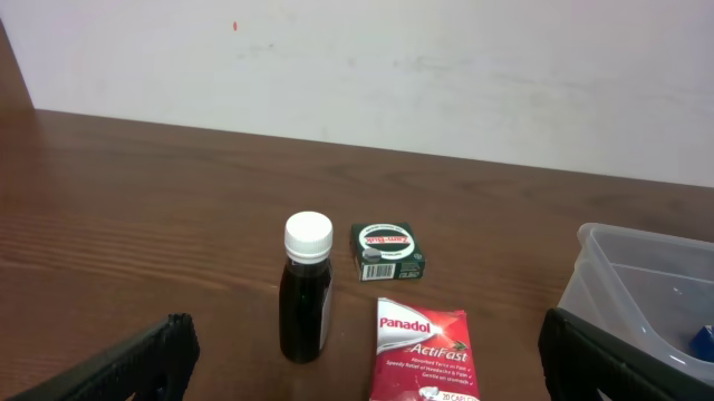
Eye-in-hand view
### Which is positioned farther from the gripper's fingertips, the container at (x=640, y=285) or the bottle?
The container.

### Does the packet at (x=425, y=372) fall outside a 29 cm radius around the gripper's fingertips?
Nope.

